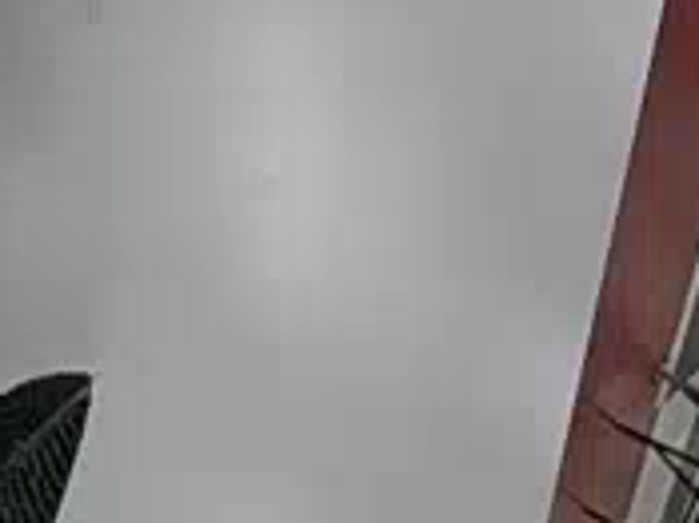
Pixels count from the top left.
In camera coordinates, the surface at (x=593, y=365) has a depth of 118.4 inches.
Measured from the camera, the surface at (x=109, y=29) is 8.9 inches away.
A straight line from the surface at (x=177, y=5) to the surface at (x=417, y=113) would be 4.7 inches long.
